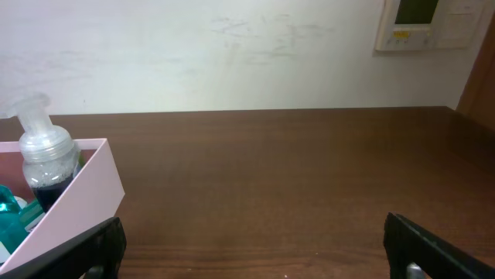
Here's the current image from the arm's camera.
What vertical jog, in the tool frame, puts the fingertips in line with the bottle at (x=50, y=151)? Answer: Down by 4.4 centimeters.
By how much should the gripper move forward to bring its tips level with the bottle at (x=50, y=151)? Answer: 14.9 centimeters.
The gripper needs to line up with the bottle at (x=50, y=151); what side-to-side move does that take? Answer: Left by 19.7 centimeters.
